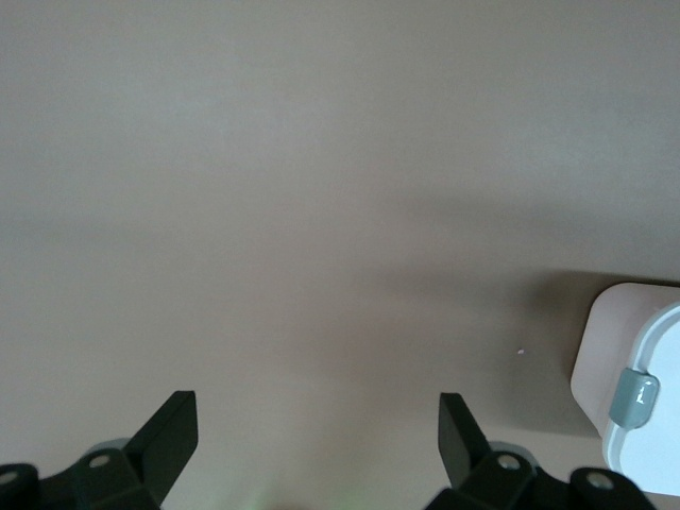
- closer to camera: the surface at [175, 201] or the box? Write "n/a" for anything that's not in the picture.
- The box
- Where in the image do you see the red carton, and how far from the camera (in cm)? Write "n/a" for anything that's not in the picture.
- n/a
